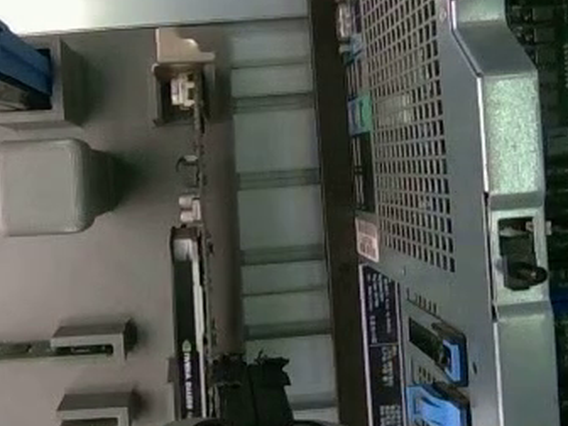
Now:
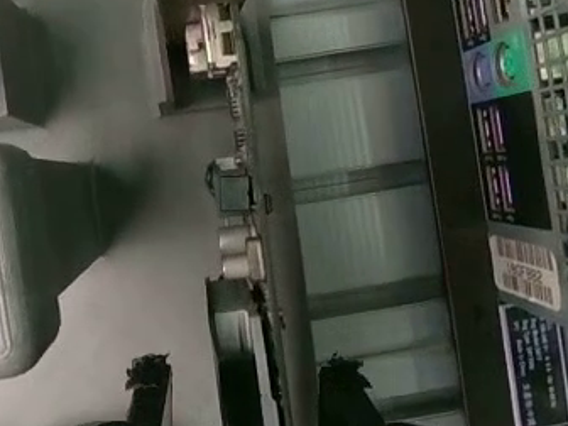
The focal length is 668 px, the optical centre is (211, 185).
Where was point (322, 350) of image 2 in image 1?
[247, 286]
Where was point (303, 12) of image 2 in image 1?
[253, 66]
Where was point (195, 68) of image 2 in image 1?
[175, 102]
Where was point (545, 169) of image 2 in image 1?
[374, 179]
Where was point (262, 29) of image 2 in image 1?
[221, 78]
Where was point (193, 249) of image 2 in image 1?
[166, 207]
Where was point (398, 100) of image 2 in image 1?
[309, 128]
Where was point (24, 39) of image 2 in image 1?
[75, 72]
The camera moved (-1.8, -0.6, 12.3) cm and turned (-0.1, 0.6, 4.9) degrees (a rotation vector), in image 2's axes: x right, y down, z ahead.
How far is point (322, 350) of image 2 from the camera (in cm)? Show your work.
In image 1: (247, 286)
Lens distortion: small
Without the rotation = (247, 286) rotated by (0.1, -0.6, -4.9) degrees = (248, 282)
Parallax in x = 248 − 322 = -74 px
Pixels from centre = 248 − 211 = 37 px
Depth = (focal length × move right − pixels from centre × move ahead) / parallax = (668 × (-1.8) − 37 × 12.3) / (-74) = (-1202.4 − 455.1) / (-74) = -1657.5 / (-74) = 22.4 cm
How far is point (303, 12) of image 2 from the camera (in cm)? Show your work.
In image 1: (253, 66)
Lens distortion: small
Without the rotation = (253, 66) rotated by (0.1, -0.6, -4.9) degrees = (236, 62)
Parallax in x = 236 − 303 = -67 px
Pixels from centre = 236 − 211 = 25 px
Depth = (focal length × move right − pixels from centre × move ahead) / parallax = (668 × (-1.8) − 25 × 12.3) / (-67) = (-1202.4 − 307.5) / (-67) = -1509.9 / (-67) = 22.5 cm
